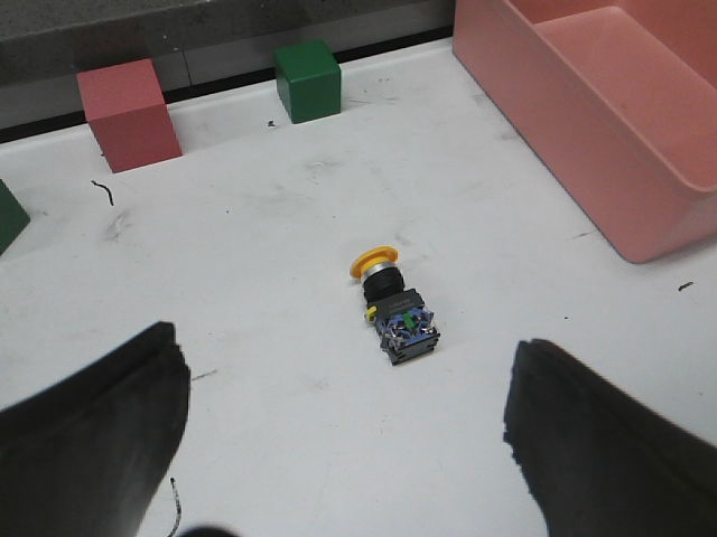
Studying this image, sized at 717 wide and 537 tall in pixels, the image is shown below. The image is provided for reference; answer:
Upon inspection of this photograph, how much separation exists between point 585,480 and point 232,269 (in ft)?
1.174

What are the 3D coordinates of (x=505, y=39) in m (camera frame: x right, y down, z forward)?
(0.125, -0.175, 0.473)

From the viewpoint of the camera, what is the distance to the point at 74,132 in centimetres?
49.4

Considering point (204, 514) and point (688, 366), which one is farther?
point (688, 366)

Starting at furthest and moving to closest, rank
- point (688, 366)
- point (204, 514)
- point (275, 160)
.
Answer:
point (275, 160) > point (688, 366) > point (204, 514)

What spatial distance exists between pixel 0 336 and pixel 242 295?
0.540ft

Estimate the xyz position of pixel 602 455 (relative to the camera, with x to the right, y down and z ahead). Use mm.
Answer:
(37, 32, 83)

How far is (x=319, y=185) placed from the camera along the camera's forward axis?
1.546ft

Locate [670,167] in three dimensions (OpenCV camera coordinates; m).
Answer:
(0.199, -0.049, 0.355)

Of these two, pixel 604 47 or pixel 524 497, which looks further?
pixel 604 47

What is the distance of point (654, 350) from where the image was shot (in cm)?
39.1

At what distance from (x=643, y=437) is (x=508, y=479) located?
29.1cm

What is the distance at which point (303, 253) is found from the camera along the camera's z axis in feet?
1.412

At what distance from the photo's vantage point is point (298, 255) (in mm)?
429

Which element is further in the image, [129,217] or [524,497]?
[129,217]

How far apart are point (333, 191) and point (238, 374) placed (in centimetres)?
17.4

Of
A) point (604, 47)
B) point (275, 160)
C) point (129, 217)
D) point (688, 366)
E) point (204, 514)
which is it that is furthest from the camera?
point (604, 47)

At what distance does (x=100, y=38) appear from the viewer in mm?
446

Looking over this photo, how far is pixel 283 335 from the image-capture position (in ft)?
1.275

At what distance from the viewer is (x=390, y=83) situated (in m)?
0.547

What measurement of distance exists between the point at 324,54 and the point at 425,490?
1.187 ft

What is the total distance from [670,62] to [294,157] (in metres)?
0.407

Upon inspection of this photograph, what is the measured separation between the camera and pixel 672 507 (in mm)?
69
